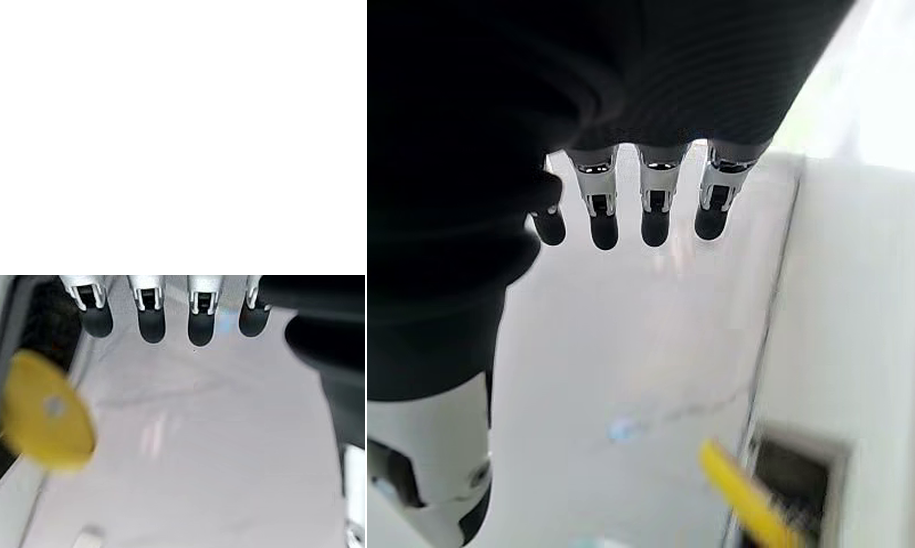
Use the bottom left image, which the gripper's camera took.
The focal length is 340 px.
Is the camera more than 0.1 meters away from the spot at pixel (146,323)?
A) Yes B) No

A) Yes

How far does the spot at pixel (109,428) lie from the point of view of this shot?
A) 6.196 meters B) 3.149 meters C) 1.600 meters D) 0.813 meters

D) 0.813 meters

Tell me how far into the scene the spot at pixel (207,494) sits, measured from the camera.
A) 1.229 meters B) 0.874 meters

B) 0.874 meters

